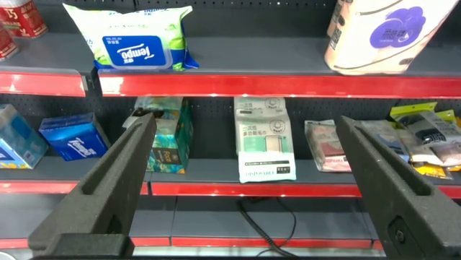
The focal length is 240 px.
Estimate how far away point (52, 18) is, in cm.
55.2
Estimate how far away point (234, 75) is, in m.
0.428
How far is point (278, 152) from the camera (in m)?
0.727
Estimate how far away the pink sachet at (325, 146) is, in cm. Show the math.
Real size ≈ 18.9 cm
Edges: (317, 121), (334, 171)
Apparent size = sqrt((334 - 317)^2 + (171 - 121)^2) = 53 px
Depth = focal length * real size / apparent size = 240 * 18.9 / 53 = 85.6 cm
